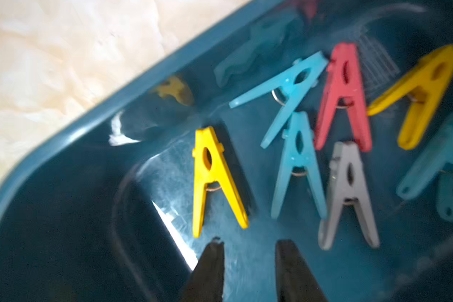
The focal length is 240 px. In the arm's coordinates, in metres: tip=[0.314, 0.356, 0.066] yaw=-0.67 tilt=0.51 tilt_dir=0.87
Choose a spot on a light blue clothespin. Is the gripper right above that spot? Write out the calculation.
Light blue clothespin: pixel (447, 155)
Going straight down, the gripper lands at: (252, 220)
Offset right in the image ~ 0.110 m
Offset up in the image ~ 0.036 m
Image right, in the arm's axes = (cos(yaw), sin(yaw)) = (cos(-0.67), sin(-0.67)) = (0.784, -0.621)
Image up, in the arm's axes = (-sin(yaw), cos(yaw)) = (0.621, 0.784)
Move = offset right * image right + offset up * image up = 0.110 * (0.784, -0.621) + 0.036 * (0.621, 0.784) = (0.109, -0.040) m
Target = tip + move = (0.314, 0.356) + (0.109, -0.040) = (0.423, 0.316) m
Distance to move = sqrt(0.109**2 + (-0.040)**2) = 0.116 m
Lined up (within 0.02 m)? 0.116 >= 0.02, so no
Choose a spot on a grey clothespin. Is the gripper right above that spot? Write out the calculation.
Grey clothespin: pixel (346, 190)
Going straight down, the gripper lands at: (252, 220)
Offset right in the image ~ 0.053 m
Offset up in the image ~ 0.019 m
Image right, in the arm's axes = (cos(yaw), sin(yaw)) = (cos(-0.67), sin(-0.67)) = (0.784, -0.621)
Image up, in the arm's axes = (-sin(yaw), cos(yaw)) = (0.621, 0.784)
Move = offset right * image right + offset up * image up = 0.053 * (0.784, -0.621) + 0.019 * (0.621, 0.784) = (0.053, -0.018) m
Target = tip + move = (0.314, 0.356) + (0.053, -0.018) = (0.367, 0.338) m
Distance to move = sqrt(0.053**2 + (-0.018)**2) = 0.056 m
Lined up (within 0.02 m)? 0.056 >= 0.02, so no
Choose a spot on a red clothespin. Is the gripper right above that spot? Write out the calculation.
Red clothespin: pixel (344, 80)
Going straight down, the gripper lands at: (252, 220)
Offset right in the image ~ 0.051 m
Offset up in the image ~ 0.076 m
Image right, in the arm's axes = (cos(yaw), sin(yaw)) = (cos(-0.67), sin(-0.67)) = (0.784, -0.621)
Image up, in the arm's axes = (-sin(yaw), cos(yaw)) = (0.621, 0.784)
Move = offset right * image right + offset up * image up = 0.051 * (0.784, -0.621) + 0.076 * (0.621, 0.784) = (0.087, 0.028) m
Target = tip + move = (0.314, 0.356) + (0.087, 0.028) = (0.401, 0.384) m
Distance to move = sqrt(0.087**2 + 0.028**2) = 0.091 m
Lined up (within 0.02 m)? 0.091 >= 0.02, so no
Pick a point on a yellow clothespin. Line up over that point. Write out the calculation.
Yellow clothespin: pixel (423, 83)
Going straight down, the gripper lands at: (252, 220)
Offset right in the image ~ 0.095 m
Offset up in the image ~ 0.074 m
Image right, in the arm's axes = (cos(yaw), sin(yaw)) = (cos(-0.67), sin(-0.67)) = (0.784, -0.621)
Image up, in the arm's axes = (-sin(yaw), cos(yaw)) = (0.621, 0.784)
Move = offset right * image right + offset up * image up = 0.095 * (0.784, -0.621) + 0.074 * (0.621, 0.784) = (0.120, -0.001) m
Target = tip + move = (0.314, 0.356) + (0.120, -0.001) = (0.434, 0.355) m
Distance to move = sqrt(0.120**2 + (-0.001)**2) = 0.120 m
Lined up before the move (within 0.02 m)? 0.120 >= 0.02, so no
